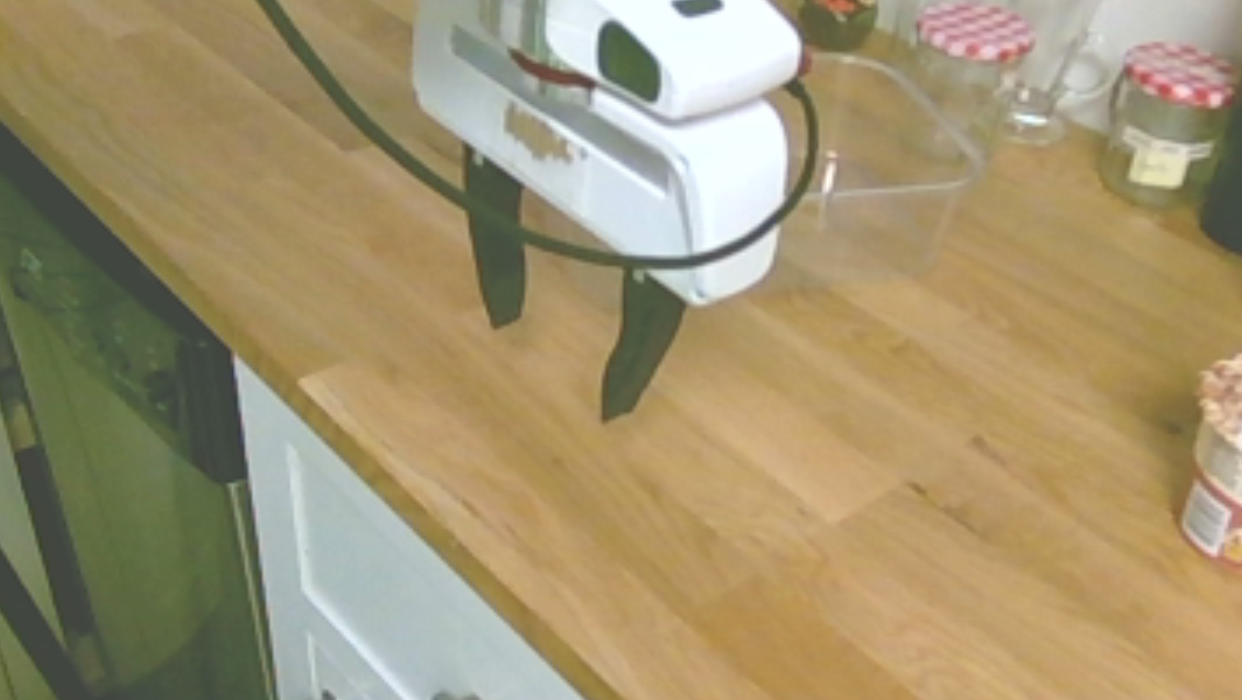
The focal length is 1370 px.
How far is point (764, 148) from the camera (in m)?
0.511
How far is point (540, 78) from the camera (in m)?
0.532
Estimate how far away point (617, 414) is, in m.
0.617
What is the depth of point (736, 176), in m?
0.504
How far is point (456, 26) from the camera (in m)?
0.587
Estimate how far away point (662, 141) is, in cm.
50.6
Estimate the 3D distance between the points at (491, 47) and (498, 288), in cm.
12.4
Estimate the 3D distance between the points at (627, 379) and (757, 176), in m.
0.129
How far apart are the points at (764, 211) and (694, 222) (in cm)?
3.1
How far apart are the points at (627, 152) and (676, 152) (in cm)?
4.2
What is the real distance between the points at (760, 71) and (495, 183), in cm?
16.8
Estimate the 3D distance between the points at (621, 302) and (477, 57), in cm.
12.1
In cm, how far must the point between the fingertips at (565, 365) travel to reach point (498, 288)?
4.8
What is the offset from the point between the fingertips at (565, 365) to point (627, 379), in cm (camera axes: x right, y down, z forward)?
3.2, 0.7, -5.0
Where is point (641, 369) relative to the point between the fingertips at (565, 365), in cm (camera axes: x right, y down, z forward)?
3.8, 0.2, -4.8
